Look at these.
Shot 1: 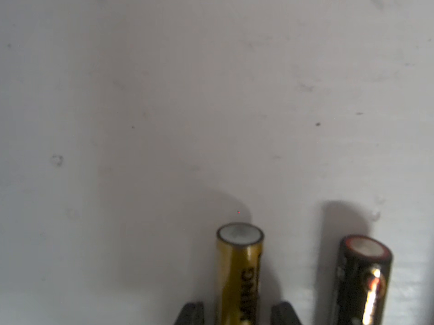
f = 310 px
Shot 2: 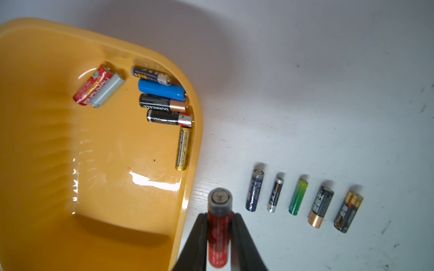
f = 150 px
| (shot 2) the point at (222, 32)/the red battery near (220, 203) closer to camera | red battery near (220, 203) |
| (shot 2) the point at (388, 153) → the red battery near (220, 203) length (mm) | 227 |
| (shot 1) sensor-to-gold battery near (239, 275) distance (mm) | 83 |
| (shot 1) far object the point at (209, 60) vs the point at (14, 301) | point at (14, 301) |
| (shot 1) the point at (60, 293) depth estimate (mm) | 102 |
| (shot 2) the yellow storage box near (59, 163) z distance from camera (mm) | 170 |
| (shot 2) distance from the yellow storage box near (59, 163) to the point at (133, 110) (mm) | 100 |
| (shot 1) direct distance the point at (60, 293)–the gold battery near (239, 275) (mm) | 58 |
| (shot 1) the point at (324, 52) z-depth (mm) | 79 |
